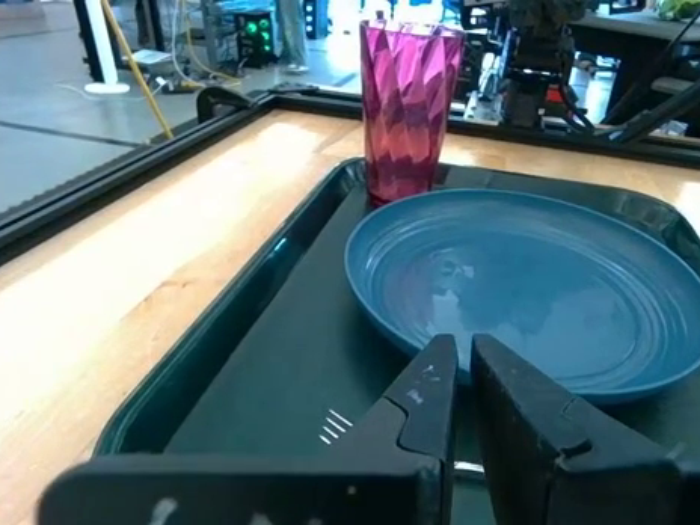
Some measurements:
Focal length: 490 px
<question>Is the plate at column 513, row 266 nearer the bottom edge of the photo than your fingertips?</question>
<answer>No.</answer>
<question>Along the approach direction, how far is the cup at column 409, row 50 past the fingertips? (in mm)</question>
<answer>343</answer>
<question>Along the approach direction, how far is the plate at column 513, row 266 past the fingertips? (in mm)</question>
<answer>292</answer>
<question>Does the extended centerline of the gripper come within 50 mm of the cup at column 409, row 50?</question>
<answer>No.</answer>
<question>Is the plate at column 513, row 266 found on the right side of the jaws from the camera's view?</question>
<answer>Yes.</answer>
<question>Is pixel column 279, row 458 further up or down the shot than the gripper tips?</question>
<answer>Down.</answer>
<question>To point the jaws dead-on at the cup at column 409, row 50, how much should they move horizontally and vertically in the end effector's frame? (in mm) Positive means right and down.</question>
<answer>[-19, -93]</answer>
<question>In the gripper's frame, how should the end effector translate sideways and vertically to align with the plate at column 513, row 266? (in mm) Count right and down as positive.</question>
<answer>[68, 76]</answer>
